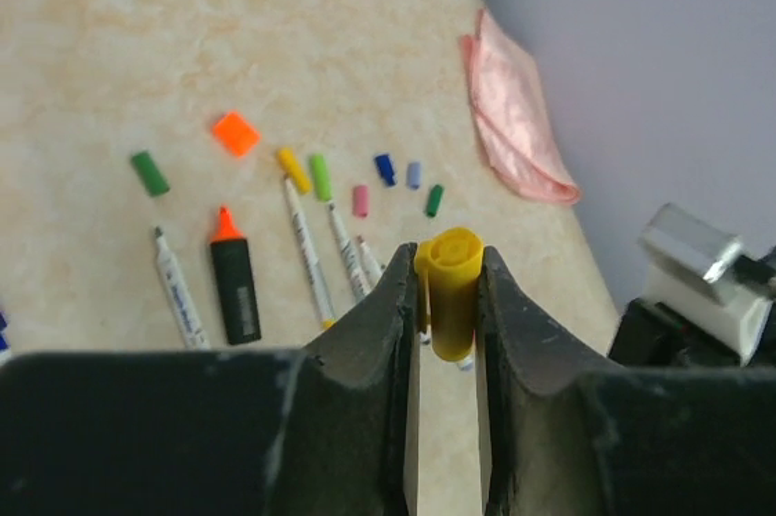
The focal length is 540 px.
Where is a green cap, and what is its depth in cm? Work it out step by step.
Location: (155, 182)
Opposite edges: (137, 154), (161, 194)
Size in the image = sqrt((161 - 137)**2 + (194 - 154)**2) = 47 px
Real size ~ 3.1 cm
Depth = focal length * real size / size in the image = 540 * 3.1 / 47 = 35.6 cm
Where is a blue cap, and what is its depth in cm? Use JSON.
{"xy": [384, 164], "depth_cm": 55.0}
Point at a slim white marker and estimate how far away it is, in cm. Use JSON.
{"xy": [167, 264], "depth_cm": 35.0}
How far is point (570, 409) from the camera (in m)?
0.038
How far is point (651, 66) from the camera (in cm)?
85.1
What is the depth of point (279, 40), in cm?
51.1
